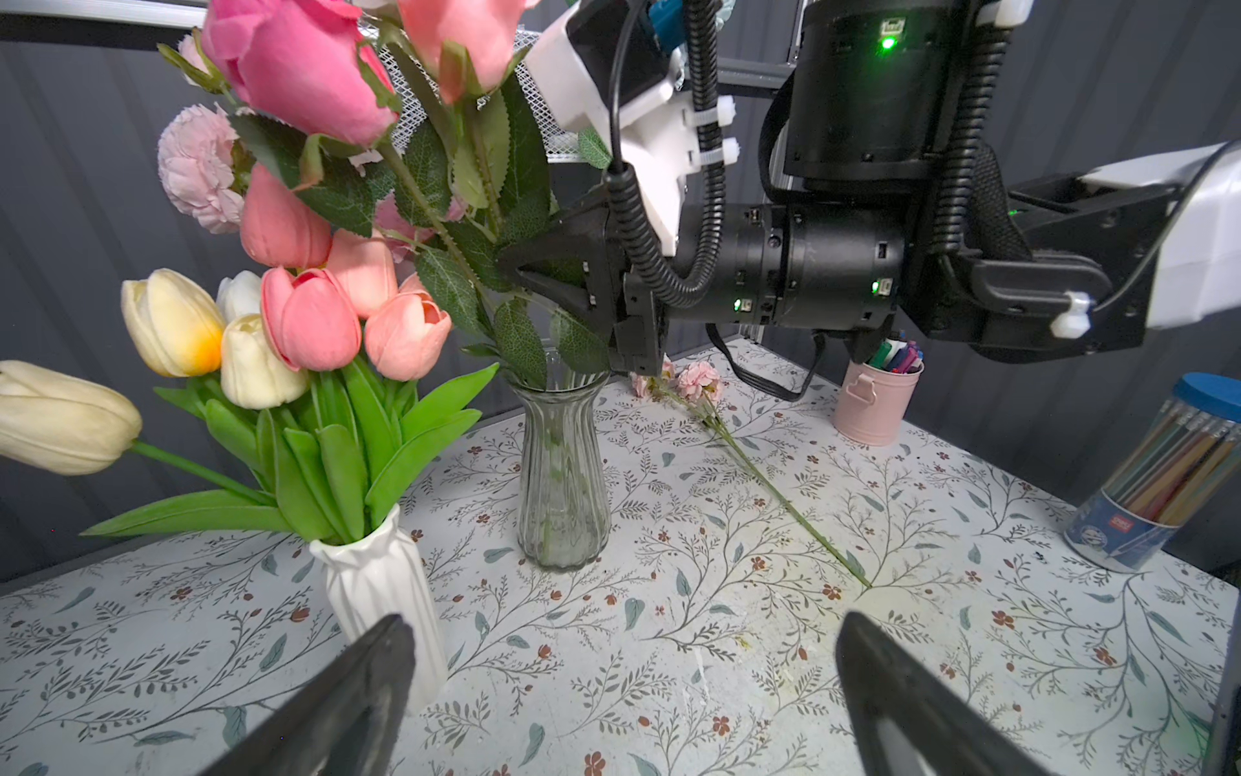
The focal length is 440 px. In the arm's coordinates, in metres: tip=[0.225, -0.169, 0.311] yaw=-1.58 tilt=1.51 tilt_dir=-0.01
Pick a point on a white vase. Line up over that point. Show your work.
White vase: pixel (372, 570)
Going straight down, the gripper lands: below the image
Gap right in the image ~ -0.154 m
Gap up in the image ~ 0.127 m
Image right, in the arm's axes = (cos(yaw), sin(yaw)) = (cos(-1.58), sin(-1.58)) = (-0.009, -1.000)
Image up, in the arm's axes = (-sin(yaw), cos(yaw)) = (1.000, -0.009)
Move = gap right * image right + gap up * image up = -0.154 * (-0.009, -1.000) + 0.127 * (1.000, -0.009) = (0.128, 0.153) m
Target = tip + move = (0.225, -0.169) + (0.128, 0.153) = (0.353, -0.016) m
Distance to move = sqrt(0.128**2 + 0.153**2) = 0.199 m
Lined up before moving (within 0.02 m)? 0.199 >= 0.02, so no
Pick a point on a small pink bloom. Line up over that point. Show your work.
Small pink bloom: pixel (196, 141)
Going straight down, the gripper lands: below the image
Gap right in the image ~ -0.253 m
Gap up in the image ~ 0.238 m
Image right, in the arm's axes = (cos(yaw), sin(yaw)) = (cos(-1.58), sin(-1.58)) = (-0.009, -1.000)
Image up, in the arm's axes = (-sin(yaw), cos(yaw)) = (1.000, -0.009)
Move = gap right * image right + gap up * image up = -0.253 * (-0.009, -1.000) + 0.238 * (1.000, -0.009) = (0.240, 0.251) m
Target = tip + move = (0.225, -0.169) + (0.240, 0.251) = (0.465, 0.082) m
Distance to move = sqrt(0.240**2 + 0.251**2) = 0.347 m
Lined up before moving (within 0.02 m)? 0.347 >= 0.02, so no
